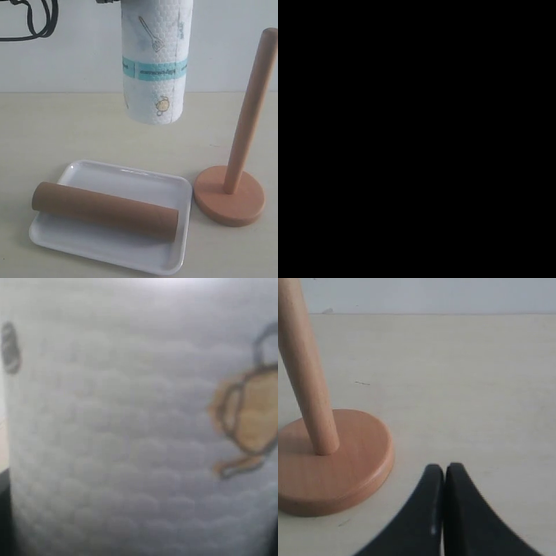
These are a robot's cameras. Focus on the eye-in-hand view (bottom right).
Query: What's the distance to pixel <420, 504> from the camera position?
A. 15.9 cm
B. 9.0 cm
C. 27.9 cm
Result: B
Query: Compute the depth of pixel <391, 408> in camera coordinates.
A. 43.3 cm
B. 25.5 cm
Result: A
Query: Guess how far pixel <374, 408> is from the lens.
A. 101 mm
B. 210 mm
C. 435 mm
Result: C
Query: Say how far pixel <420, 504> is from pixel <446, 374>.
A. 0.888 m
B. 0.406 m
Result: B
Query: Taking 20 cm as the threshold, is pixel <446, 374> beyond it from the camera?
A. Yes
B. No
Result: A
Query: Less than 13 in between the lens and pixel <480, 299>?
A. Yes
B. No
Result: B
